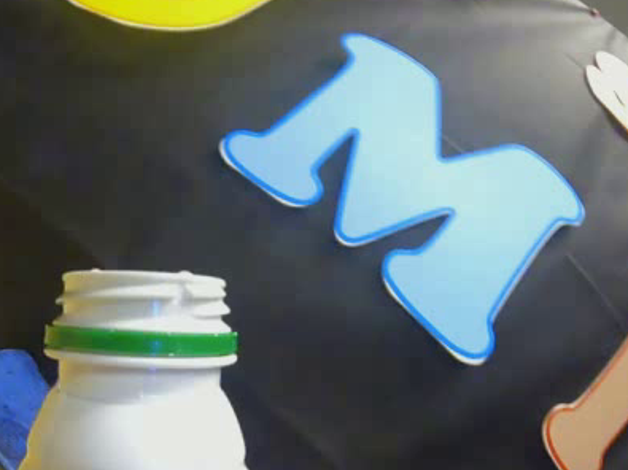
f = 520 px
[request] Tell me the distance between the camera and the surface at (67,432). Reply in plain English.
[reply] Approximately 74 mm.
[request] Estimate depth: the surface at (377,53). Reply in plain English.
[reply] Approximately 541 mm.
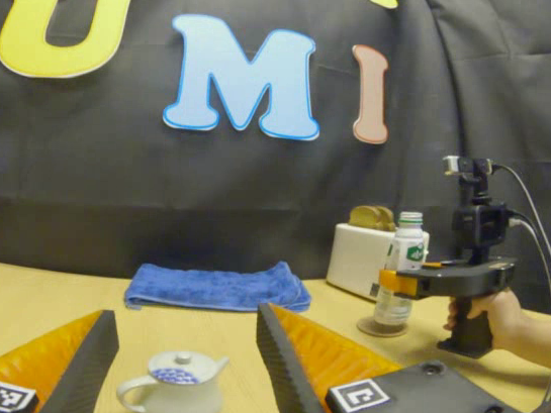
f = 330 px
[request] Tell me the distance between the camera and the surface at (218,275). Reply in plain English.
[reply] Approximately 695 mm.
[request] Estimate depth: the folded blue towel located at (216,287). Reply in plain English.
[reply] Approximately 621 mm.
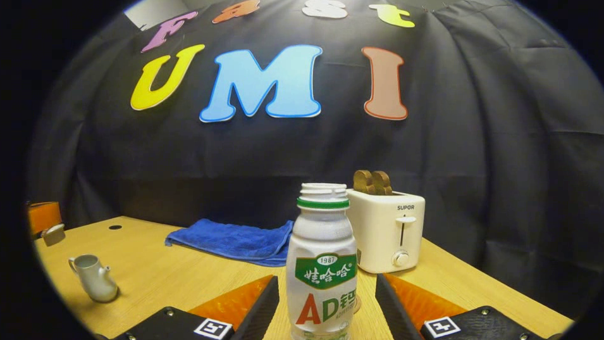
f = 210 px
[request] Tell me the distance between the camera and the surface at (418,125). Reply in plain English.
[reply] Approximately 537 mm.
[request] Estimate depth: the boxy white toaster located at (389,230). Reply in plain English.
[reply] Approximately 292 mm.
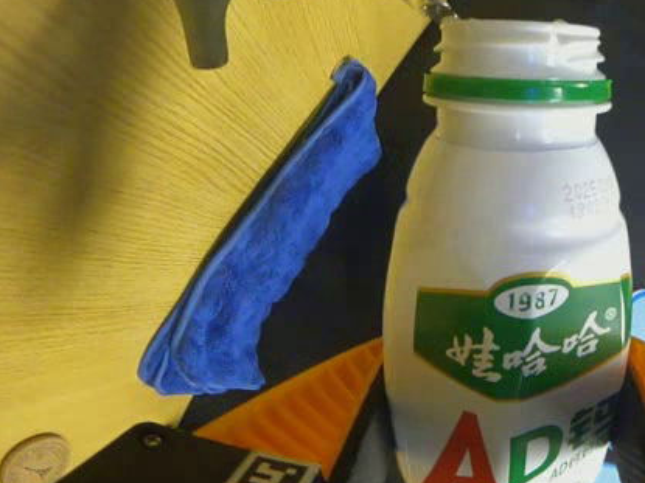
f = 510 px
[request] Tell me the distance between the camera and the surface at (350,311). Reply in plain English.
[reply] Approximately 502 mm.
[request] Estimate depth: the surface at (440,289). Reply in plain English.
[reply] Approximately 93 mm.
